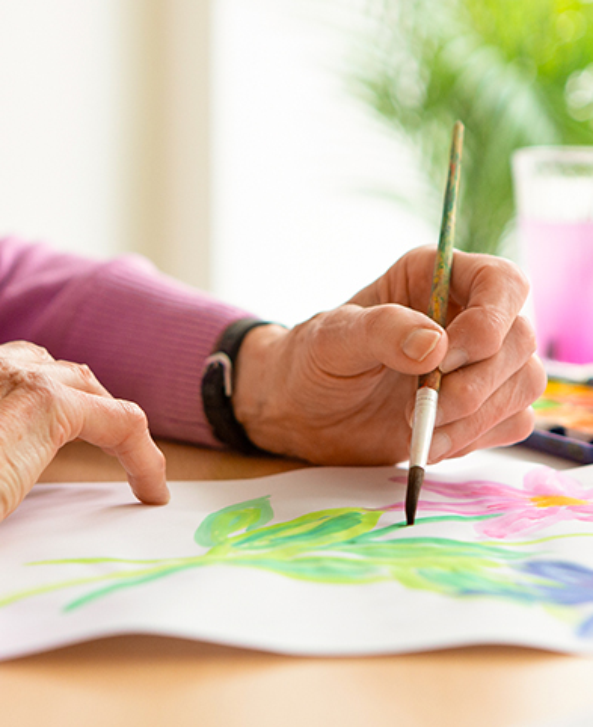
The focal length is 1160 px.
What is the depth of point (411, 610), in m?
0.399
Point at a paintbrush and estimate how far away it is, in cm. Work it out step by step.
Pixel: (439, 317)
Edge pixels: (409, 522), (460, 124)
Apparent size = sqrt((460 - 409)^2 + (522 - 124)^2) = 401 px
Physical size: about 17.5 cm
Distance from the camera = focal length * physical size / apparent size = 1160 * 17.5 / 401 = 50.6 cm
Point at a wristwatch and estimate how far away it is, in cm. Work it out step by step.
Pixel: (225, 386)
Edge pixels: (225, 444), (231, 323)
Apparent size = sqrt((231 - 225)^2 + (444 - 323)^2) = 121 px
Physical size: about 6.5 cm
Distance from the camera = focal length * physical size / apparent size = 1160 * 6.5 / 121 = 62.3 cm
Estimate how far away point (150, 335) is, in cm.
65.9
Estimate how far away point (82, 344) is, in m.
0.665
